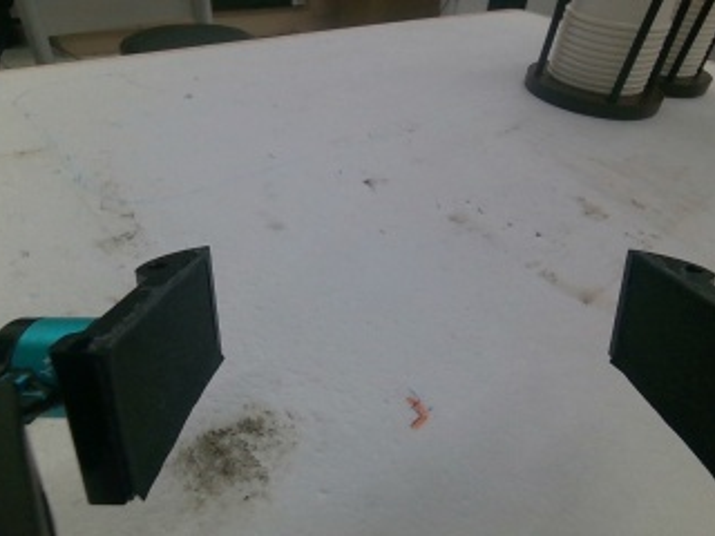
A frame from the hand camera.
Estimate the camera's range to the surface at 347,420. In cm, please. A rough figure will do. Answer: 14 cm.
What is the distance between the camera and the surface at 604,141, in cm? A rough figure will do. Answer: 32 cm.
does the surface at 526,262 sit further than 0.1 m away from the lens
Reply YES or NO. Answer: YES.
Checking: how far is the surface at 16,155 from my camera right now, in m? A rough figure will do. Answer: 0.25 m.
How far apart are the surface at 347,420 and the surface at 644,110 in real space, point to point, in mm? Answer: 345 mm.
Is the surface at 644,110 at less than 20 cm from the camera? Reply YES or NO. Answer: NO.
